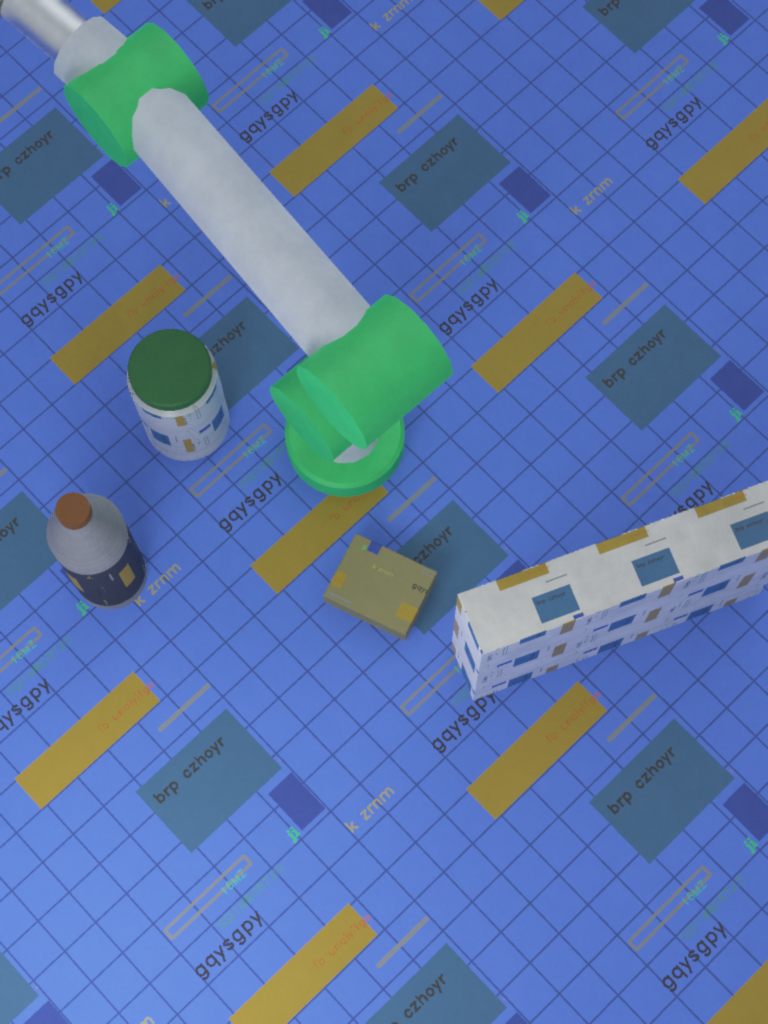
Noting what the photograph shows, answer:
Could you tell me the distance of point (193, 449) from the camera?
1.758 m

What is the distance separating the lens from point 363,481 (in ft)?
5.739

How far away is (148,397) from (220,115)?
15.95 inches

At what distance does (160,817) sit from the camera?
169.1 cm

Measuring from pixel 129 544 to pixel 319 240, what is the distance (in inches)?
16.21

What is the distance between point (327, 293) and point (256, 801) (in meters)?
0.495

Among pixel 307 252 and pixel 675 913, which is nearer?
pixel 307 252

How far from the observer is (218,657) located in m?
1.735

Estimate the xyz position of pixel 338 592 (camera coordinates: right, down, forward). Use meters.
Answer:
(-0.043, 0.077, 1.724)

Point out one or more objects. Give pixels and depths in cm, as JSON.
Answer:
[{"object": "bottle", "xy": [96, 550], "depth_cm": 159.2}, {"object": "box", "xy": [612, 592], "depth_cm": 154.3}]

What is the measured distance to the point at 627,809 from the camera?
168.9cm

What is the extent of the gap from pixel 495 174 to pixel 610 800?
0.656 metres

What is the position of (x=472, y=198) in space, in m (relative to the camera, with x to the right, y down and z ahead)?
(0.092, -0.324, 1.874)

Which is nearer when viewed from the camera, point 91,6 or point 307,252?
point 307,252

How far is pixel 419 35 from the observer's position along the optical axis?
1930 millimetres

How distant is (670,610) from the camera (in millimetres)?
1657

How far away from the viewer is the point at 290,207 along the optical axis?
1.873 meters

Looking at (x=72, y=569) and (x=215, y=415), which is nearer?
(x=72, y=569)
